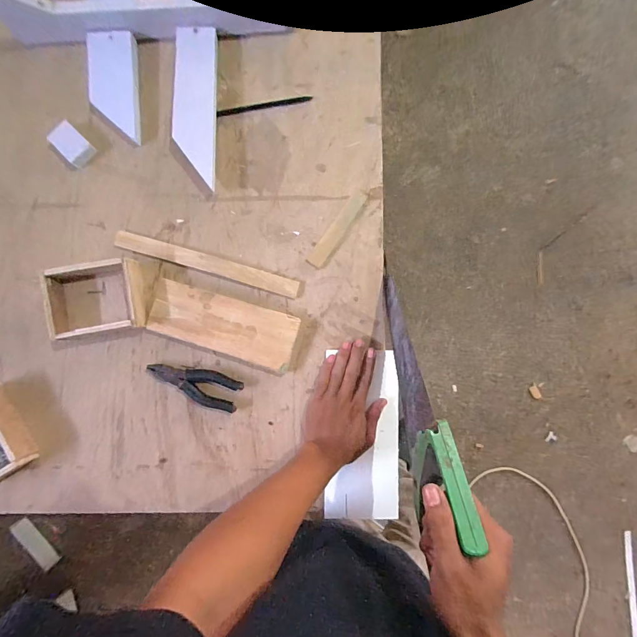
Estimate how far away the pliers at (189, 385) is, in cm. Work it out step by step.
Edge pixels: (154, 363), (238, 391)
Real size parallel to the image plane ~ 13.5 cm
Size in pixels = sqrt((238 - 154)**2 + (391 - 363)**2) = 89 px
Focal length ~ 350 px
Depth = focal length * real size / size in pixels = 350 * 13.5 / 89 = 53.1 cm
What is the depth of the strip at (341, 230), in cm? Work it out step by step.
Edge pixels: (365, 192), (312, 266)
Real size parallel to the image plane ~ 14.3 cm
Size in pixels = sqrt((365 - 312)**2 + (266 - 192)**2) = 91 px
Depth = focal length * real size / size in pixels = 350 * 14.3 / 91 = 55.0 cm
